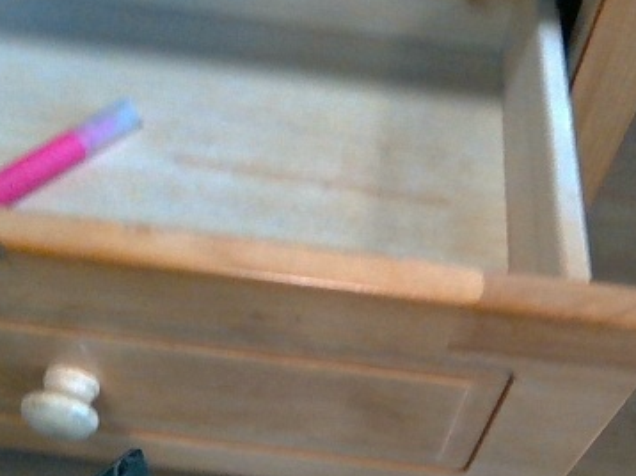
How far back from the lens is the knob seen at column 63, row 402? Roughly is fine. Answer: 0.23 meters
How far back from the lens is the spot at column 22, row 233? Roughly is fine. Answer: 0.19 meters
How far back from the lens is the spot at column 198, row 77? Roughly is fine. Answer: 0.42 meters
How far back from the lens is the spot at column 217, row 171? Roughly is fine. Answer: 0.37 meters
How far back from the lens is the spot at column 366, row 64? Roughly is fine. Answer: 0.43 meters
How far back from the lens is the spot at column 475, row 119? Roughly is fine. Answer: 0.41 meters
